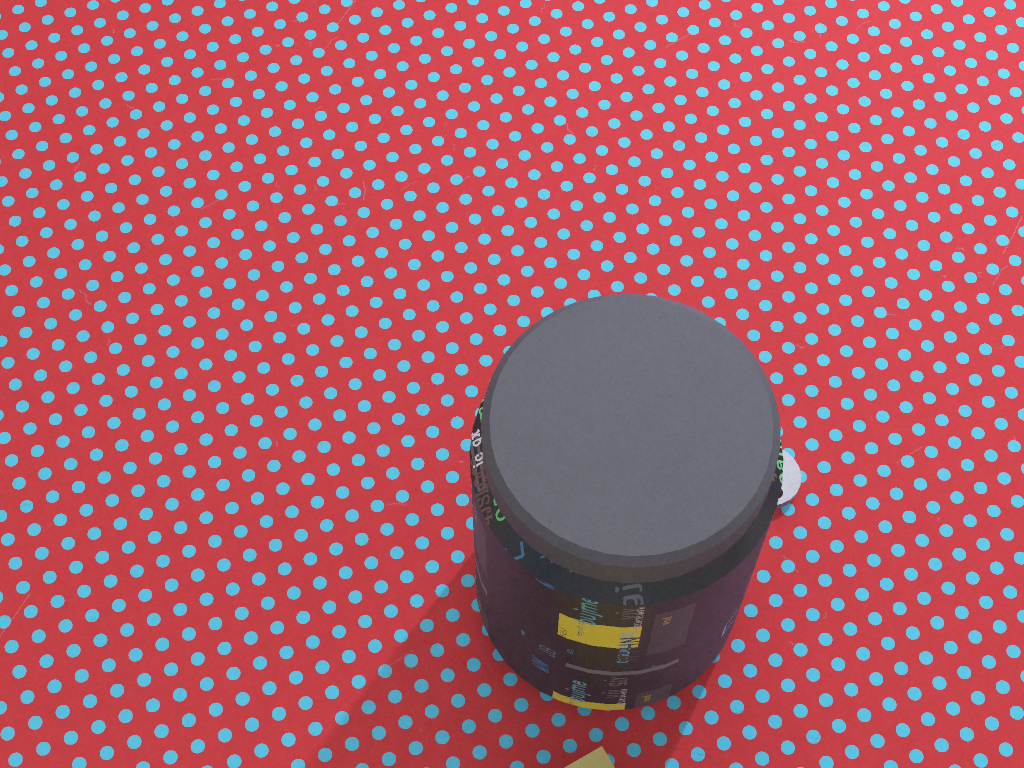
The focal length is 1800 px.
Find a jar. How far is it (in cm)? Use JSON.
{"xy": [621, 497], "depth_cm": 41.9}
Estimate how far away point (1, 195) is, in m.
0.593
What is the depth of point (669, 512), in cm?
41.7
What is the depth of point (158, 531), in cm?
54.3
